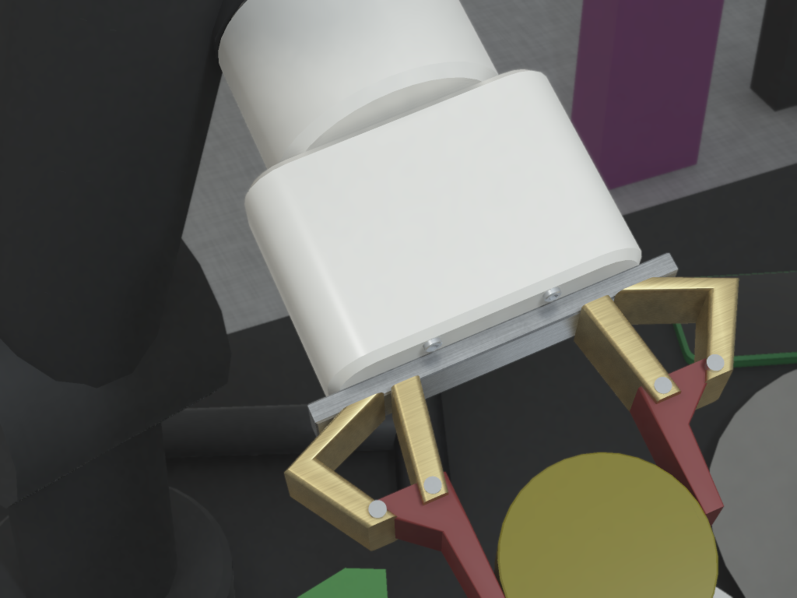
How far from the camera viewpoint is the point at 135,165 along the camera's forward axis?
1.688 feet

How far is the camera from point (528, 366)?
0.917 m

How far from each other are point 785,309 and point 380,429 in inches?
9.80

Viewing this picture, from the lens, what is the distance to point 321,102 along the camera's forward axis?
444mm

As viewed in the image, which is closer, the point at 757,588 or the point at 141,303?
the point at 141,303

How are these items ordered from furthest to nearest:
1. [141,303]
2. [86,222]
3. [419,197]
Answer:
1. [141,303]
2. [86,222]
3. [419,197]

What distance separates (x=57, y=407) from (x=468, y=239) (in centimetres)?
24.2

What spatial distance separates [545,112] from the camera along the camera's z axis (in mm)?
454

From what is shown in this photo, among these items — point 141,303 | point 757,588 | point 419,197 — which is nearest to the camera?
point 419,197

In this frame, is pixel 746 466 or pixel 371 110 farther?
pixel 746 466

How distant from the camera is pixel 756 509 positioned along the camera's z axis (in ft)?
2.712

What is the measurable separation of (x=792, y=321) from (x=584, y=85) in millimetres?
1205

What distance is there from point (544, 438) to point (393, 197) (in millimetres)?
452

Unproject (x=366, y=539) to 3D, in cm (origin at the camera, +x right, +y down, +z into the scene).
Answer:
(-0.8, 6.2, 43.2)

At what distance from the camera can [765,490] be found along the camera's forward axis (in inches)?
32.99

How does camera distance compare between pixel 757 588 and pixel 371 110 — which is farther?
pixel 757 588

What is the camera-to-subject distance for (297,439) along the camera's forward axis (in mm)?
851

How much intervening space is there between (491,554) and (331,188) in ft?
1.347

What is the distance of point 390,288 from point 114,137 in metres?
0.115

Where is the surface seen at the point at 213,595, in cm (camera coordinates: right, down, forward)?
(-8.3, 13.2, 75.6)

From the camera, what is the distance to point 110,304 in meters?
0.583

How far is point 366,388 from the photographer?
43.6 cm

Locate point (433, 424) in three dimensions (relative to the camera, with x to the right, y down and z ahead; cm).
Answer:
(1.7, 6.3, 85.0)
